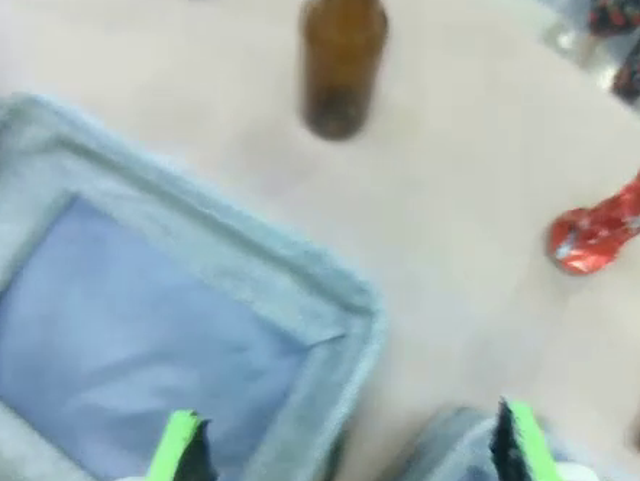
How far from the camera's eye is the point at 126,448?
0.32 metres

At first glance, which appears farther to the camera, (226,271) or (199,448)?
(226,271)

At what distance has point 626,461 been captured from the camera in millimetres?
333

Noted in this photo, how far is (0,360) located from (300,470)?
0.807 feet

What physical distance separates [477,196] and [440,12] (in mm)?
178

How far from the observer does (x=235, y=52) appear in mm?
410

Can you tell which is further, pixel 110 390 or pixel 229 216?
pixel 110 390

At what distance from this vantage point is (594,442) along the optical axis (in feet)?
1.11

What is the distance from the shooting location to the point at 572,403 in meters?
0.35

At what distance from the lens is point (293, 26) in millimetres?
420

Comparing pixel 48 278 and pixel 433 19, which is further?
pixel 433 19

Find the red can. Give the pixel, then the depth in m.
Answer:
(619,222), 0.305 m

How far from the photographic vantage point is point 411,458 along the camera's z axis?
12.28 inches

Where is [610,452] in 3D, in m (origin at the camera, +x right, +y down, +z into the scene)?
(0.221, 0.159, 0.335)

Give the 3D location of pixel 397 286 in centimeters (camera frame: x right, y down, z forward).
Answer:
(5.4, 3.2, 36.5)

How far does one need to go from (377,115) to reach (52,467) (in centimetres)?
34.8

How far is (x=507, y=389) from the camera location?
1.141 feet

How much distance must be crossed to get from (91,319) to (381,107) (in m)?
0.27
